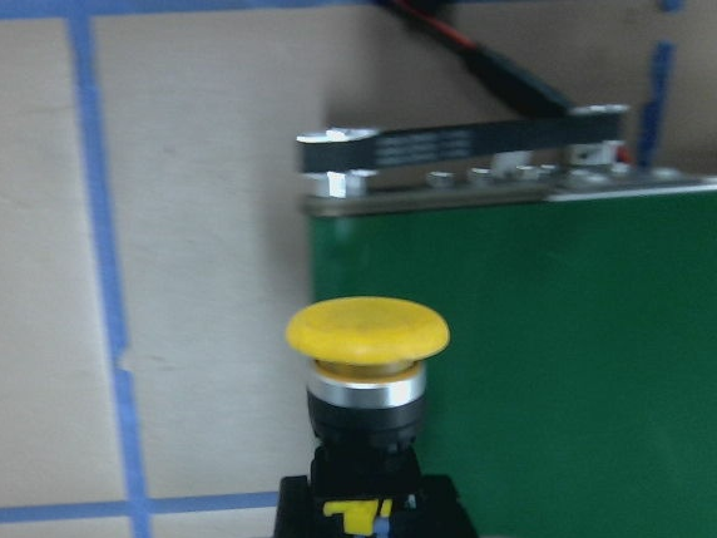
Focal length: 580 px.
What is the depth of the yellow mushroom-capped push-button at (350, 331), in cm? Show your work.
Physical span ≈ 4.2 cm
Edges: (286, 331), (448, 331)
Span in pixels = 448 − 286 = 162 px
Depth = focal length × physical span ÷ span in pixels = 580 × 4.2 ÷ 162 = 15.0 cm
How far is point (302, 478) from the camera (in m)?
0.156
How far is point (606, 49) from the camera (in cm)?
24.5
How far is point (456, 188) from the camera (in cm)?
19.2
